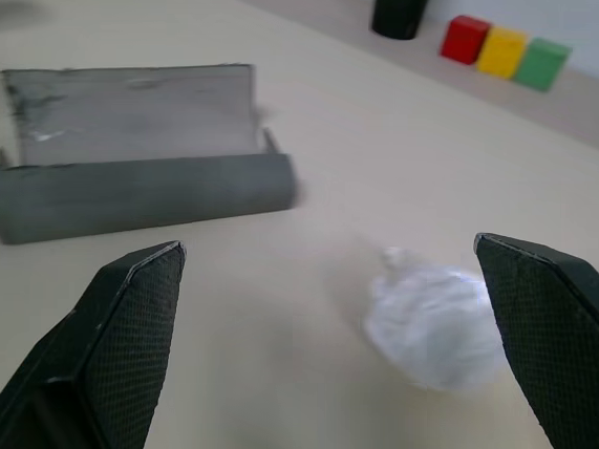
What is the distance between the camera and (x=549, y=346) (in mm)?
73

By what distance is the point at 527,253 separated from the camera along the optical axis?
0.269 feet

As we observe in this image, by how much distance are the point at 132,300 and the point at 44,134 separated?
0.768 feet

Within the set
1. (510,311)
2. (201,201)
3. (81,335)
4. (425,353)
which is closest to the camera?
(81,335)

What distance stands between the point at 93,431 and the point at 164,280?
0.111 feet

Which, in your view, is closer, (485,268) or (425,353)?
(485,268)

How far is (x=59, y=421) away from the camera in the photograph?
55mm

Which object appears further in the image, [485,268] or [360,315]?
[360,315]

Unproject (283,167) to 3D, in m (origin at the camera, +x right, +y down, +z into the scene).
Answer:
(-0.009, -0.034, 0.250)

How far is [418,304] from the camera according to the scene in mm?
169

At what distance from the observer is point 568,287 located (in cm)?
6.9

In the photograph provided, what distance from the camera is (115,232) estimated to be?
0.728ft

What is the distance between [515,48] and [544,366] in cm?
48.1

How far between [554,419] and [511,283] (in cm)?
2.6

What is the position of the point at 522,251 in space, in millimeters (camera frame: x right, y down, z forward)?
(44, 5, 83)

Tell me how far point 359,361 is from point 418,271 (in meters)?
0.046

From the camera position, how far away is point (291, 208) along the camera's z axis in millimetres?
253

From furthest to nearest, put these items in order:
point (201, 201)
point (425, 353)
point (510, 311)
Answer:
point (201, 201)
point (425, 353)
point (510, 311)

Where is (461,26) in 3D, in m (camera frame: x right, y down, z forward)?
(0.184, -0.225, 0.478)

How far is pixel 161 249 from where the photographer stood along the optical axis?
0.089 m

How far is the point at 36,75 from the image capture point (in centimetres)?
23.7

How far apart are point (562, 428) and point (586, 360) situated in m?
0.014

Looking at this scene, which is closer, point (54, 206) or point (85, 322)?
point (85, 322)
